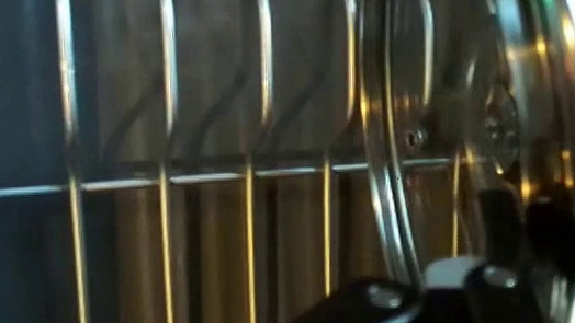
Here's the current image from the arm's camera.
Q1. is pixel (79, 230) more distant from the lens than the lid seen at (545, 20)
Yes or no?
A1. yes

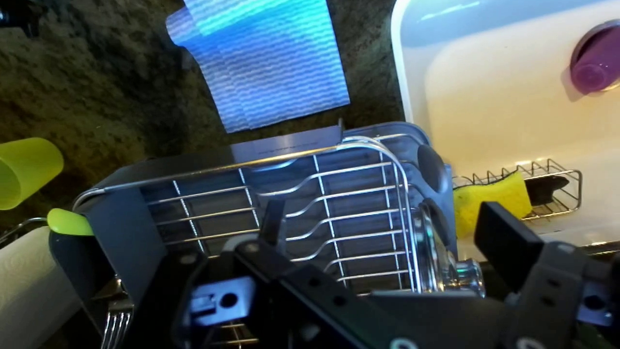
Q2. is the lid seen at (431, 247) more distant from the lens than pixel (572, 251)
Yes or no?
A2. yes

